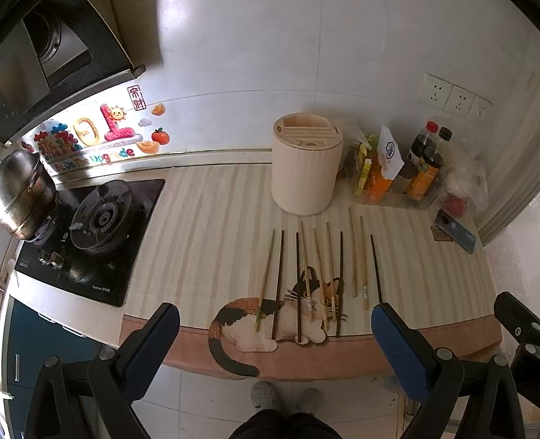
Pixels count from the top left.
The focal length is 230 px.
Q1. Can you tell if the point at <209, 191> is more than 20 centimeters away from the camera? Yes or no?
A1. Yes

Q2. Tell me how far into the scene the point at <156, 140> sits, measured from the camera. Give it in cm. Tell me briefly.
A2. Depth: 54.2 centimeters.

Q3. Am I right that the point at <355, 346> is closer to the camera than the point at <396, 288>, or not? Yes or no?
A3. Yes

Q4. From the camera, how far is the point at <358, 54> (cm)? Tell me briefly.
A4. The depth is 34.4 centimeters.

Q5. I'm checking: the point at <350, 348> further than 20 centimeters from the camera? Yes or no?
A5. Yes

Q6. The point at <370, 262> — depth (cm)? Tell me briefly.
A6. 43.0 centimeters from the camera.

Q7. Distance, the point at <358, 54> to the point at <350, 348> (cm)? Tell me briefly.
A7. It's about 55.0 centimeters.

